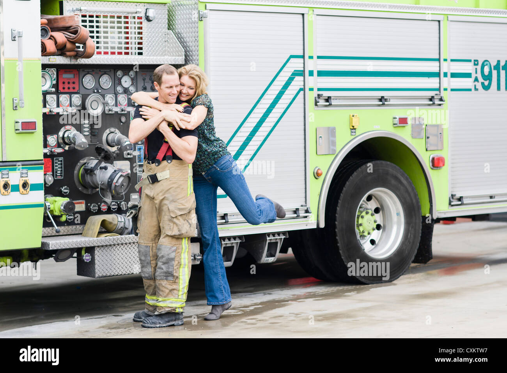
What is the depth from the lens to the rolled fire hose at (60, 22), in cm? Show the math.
Edges: (41, 18), (79, 18)
True span across the line of sight ~ 29.3 cm
Span in the image = 79 - 41 = 38 px
Focal length ~ 860 px
Depth = focal length * true span / span in the image = 860 * 29.3 / 38 = 663.1 cm
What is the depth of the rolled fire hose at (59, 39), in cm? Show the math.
Edges: (51, 32), (61, 49)
True span across the line of sight ~ 15.0 cm
Span in the image = sqrt((61 - 51)**2 + (49 - 32)**2) = 20 px
Depth = focal length * true span / span in the image = 860 * 15.0 / 20 = 645.0 cm
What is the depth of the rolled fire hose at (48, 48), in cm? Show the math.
Edges: (48, 38), (48, 55)
True span across the line of sight ~ 12.8 cm
Span in the image = 55 - 38 = 17 px
Depth = focal length * true span / span in the image = 860 * 12.8 / 17 = 647.5 cm
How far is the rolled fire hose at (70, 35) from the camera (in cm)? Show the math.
Edges: (55, 29), (87, 39)
True span across the line of sight ~ 26.2 cm
Span in the image = sqrt((87 - 55)**2 + (39 - 29)**2) = 34 px
Depth = focal length * true span / span in the image = 860 * 26.2 / 34 = 662.7 cm
